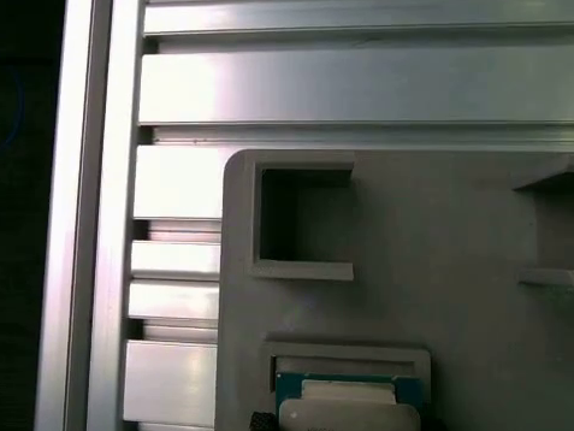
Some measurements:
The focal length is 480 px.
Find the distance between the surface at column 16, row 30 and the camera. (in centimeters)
That's 108.4 centimeters.
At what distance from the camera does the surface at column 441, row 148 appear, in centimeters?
Roughly 18.6 centimeters.
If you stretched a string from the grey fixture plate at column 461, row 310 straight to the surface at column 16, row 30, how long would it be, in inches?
Approximately 49.2 inches.
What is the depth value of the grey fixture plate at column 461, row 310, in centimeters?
I'd say 18.2 centimeters.
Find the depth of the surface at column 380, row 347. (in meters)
Close to 0.179 meters.
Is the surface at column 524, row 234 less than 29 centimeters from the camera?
Yes
